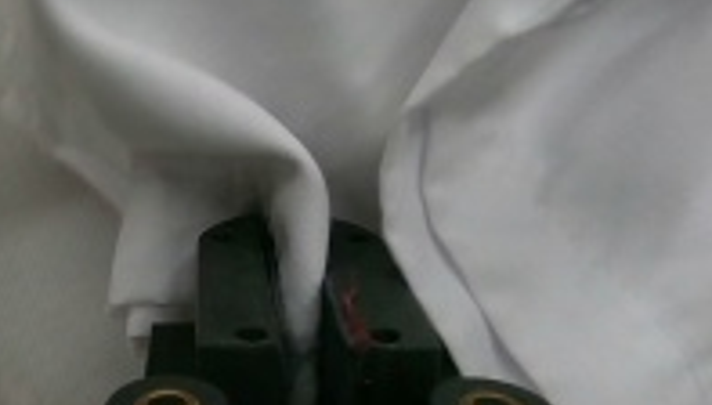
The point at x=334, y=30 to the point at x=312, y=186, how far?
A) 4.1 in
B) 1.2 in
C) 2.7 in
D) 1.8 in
B
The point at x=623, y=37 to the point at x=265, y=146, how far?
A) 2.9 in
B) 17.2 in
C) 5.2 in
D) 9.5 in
A
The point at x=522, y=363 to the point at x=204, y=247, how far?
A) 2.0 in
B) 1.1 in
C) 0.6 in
A
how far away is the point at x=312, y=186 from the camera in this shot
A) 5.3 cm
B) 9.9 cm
B
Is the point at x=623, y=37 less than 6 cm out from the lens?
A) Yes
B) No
B
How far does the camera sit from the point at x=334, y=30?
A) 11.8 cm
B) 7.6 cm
A
